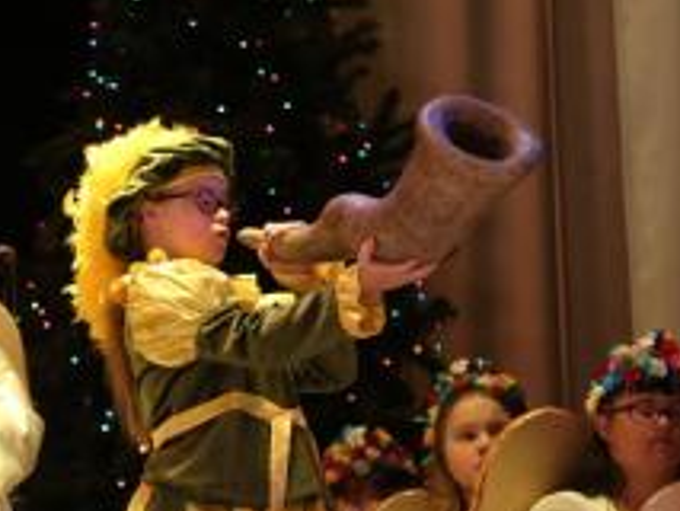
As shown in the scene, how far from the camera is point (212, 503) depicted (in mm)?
9010

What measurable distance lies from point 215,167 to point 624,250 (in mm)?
4632

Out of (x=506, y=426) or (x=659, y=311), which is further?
(x=659, y=311)

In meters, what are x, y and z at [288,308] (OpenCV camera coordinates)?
(-0.09, 0.09, 8.76)

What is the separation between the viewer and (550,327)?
13.7 meters

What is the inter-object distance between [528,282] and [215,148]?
438 centimetres

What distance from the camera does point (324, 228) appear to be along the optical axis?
8612 mm

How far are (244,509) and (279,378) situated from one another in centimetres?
29

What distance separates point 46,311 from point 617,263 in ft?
7.53

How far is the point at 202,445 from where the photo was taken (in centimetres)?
905

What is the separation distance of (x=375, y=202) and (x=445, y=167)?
0.55 meters

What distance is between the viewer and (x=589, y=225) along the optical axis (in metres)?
13.9

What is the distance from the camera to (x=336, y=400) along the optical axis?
12.0 meters

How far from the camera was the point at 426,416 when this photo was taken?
1175 centimetres

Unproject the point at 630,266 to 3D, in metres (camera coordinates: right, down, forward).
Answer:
(0.75, 0.03, 13.31)

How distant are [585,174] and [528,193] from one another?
0.83 ft

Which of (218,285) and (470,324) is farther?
(470,324)

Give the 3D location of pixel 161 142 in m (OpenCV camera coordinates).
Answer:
(-0.33, -0.21, 9.41)

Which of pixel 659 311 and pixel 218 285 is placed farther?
pixel 659 311

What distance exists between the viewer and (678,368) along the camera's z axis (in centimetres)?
1014

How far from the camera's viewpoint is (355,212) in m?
8.41
